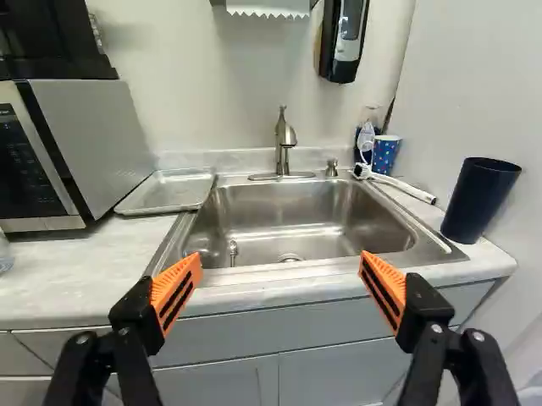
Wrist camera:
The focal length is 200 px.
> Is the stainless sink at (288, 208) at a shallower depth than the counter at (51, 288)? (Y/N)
N
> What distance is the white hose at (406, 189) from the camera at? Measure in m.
The white hose at (406, 189) sits about 0.639 m away.
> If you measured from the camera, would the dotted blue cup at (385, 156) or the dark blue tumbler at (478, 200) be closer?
The dark blue tumbler is nearer the lens.
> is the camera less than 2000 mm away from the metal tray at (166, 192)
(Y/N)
Y
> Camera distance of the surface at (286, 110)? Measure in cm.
Its depth is about 76.4 cm.
